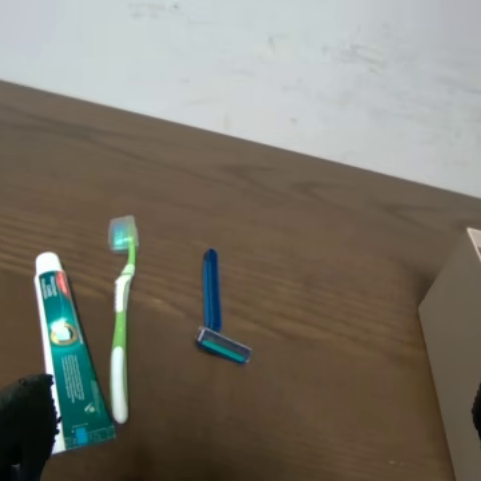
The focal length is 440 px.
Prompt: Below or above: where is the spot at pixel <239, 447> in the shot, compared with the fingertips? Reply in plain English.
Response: The spot at pixel <239, 447> appears below the fingertips in the shot.

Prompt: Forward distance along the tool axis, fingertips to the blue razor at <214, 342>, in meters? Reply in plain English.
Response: Along the tool axis, the blue razor at <214, 342> sits beyond the tool tip by 0.169 m.

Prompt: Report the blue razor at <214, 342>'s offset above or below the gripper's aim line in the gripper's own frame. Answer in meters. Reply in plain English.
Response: The TCP, moving up or down in the tool frame to center on the blue razor at <214, 342>, needs to go 0.124 m down.

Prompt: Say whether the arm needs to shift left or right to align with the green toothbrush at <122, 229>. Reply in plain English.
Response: To reach the green toothbrush at <122, 229>, the hand has to go left.

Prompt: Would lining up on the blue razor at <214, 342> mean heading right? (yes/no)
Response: No.

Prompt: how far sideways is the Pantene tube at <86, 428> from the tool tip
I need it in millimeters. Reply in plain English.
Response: The lateral move that lines the hand up with the Pantene tube at <86, 428> is 93 mm to the left.

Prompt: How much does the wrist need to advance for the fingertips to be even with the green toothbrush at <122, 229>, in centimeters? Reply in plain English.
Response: Looking down the gripper's axis, the fingertips are behind the green toothbrush at <122, 229> by 26.6 cm.

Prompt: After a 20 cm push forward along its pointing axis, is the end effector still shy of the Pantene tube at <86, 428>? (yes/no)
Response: No.

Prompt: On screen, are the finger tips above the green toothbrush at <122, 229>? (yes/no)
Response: No.

